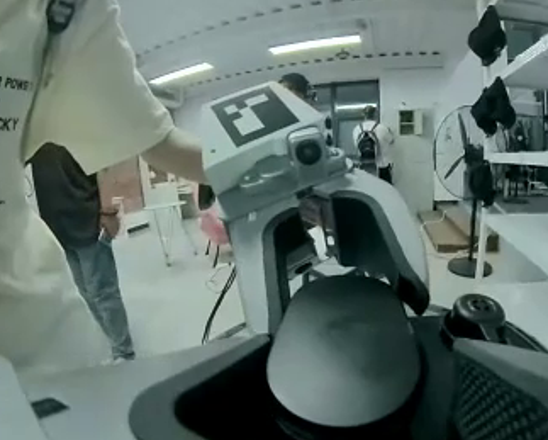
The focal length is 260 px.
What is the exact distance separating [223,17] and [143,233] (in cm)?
373.5

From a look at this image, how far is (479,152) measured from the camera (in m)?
1.500

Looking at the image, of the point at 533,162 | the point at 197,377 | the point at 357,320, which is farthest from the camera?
the point at 533,162

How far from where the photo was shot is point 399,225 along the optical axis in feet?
0.447

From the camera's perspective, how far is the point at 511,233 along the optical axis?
2.764ft

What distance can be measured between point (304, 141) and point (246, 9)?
3.580 m

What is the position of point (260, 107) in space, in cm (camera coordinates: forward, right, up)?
(19.3, -1.3, 8.5)

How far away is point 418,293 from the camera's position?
0.358 ft

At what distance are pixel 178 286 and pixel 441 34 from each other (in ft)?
15.584

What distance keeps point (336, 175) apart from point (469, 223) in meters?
3.316

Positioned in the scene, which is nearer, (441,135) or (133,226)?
(441,135)

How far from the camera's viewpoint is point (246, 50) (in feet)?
12.320

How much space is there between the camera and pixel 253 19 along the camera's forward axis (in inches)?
117.03

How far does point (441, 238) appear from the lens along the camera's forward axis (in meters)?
2.416

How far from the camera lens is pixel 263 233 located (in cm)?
16.3

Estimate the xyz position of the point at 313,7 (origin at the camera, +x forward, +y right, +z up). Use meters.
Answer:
(2.603, 0.298, 2.573)

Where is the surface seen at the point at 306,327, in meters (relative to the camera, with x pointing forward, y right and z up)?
(0.098, 0.011, -0.042)

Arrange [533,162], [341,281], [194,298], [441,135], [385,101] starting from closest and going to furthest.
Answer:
[341,281] → [533,162] → [194,298] → [441,135] → [385,101]

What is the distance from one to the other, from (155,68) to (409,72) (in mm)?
4479

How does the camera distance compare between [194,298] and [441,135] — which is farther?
[441,135]

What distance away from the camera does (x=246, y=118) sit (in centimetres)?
18.8

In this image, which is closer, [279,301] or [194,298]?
[279,301]

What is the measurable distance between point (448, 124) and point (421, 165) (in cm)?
89.0
